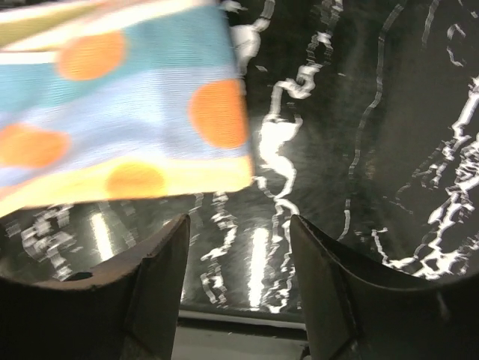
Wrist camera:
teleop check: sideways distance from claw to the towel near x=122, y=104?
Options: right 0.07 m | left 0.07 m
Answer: left 0.07 m
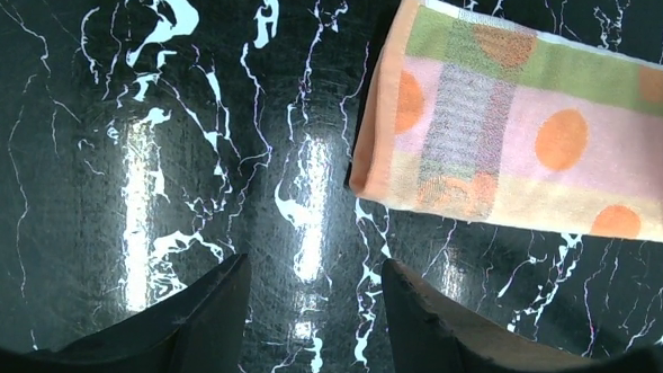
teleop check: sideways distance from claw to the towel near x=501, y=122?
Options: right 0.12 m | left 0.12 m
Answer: right 0.12 m
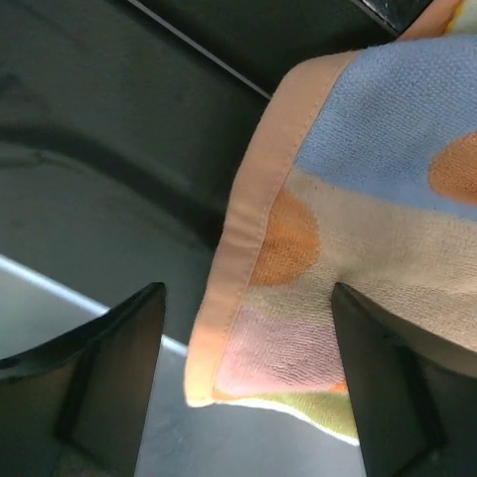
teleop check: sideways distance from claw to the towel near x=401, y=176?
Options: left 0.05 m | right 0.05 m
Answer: right 0.05 m
